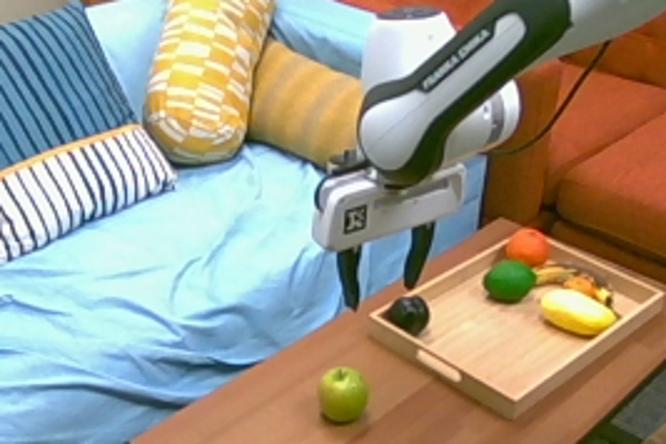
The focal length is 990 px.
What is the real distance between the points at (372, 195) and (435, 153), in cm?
18.1
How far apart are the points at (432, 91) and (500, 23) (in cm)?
8.8
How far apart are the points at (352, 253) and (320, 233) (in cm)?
5.5
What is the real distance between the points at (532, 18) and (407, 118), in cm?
15.1
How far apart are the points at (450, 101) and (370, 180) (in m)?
0.220
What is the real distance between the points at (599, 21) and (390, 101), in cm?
20.1
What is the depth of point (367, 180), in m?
1.093
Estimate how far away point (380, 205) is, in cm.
111.9
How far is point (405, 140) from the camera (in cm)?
92.4
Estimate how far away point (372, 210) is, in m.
1.112
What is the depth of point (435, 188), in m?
1.158
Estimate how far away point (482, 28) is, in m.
0.842
